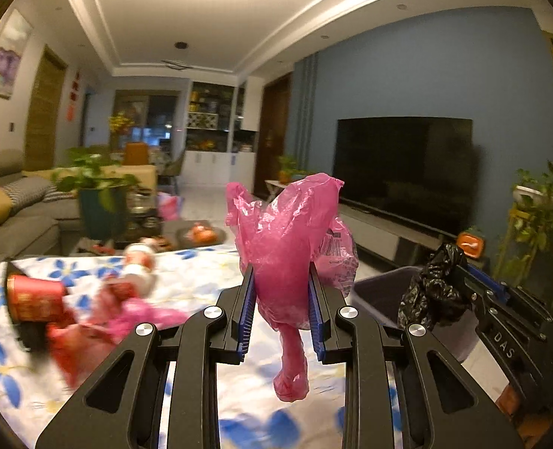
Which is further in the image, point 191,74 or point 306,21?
point 191,74

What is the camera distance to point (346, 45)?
2094 millimetres

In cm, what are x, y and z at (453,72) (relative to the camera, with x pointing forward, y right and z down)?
(110.1, 141.9, -120.5)

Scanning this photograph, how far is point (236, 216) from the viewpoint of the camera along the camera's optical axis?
127mm

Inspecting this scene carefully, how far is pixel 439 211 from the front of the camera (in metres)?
1.346

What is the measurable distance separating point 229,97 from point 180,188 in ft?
7.620

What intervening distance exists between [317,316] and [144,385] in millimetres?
65

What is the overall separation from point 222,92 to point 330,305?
5453 mm

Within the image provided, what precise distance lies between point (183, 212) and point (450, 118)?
10.079 ft

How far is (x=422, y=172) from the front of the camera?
4.727 feet

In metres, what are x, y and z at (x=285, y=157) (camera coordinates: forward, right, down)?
(3.127, 0.130, -0.941)

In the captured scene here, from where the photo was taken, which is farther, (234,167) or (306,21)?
(234,167)

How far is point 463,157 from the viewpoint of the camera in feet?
3.615

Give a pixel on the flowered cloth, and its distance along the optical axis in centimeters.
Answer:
(209, 275), 39.9 centimeters

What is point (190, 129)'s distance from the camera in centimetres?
446.7

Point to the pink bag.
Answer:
(288, 245)

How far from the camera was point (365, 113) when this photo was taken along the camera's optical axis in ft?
6.758

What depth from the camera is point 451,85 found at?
3.788 feet

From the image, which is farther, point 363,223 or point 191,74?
point 191,74
